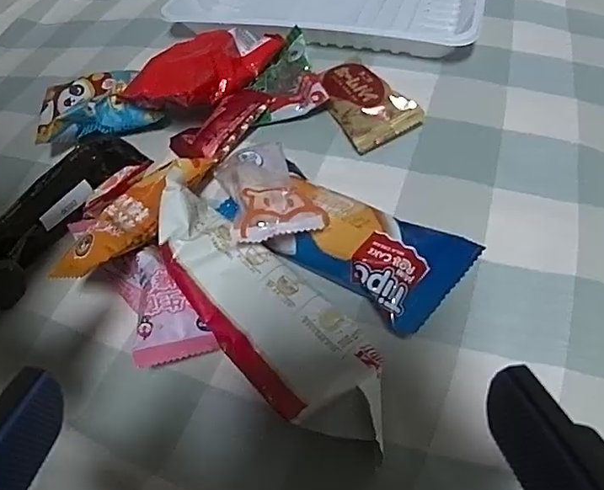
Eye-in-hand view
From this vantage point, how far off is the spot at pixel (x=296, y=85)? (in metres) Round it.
0.37m.
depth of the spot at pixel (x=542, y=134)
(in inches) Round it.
13in.
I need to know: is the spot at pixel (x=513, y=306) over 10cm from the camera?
Yep.
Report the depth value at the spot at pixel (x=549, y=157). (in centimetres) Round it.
32cm.
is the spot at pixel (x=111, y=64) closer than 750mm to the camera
Yep.
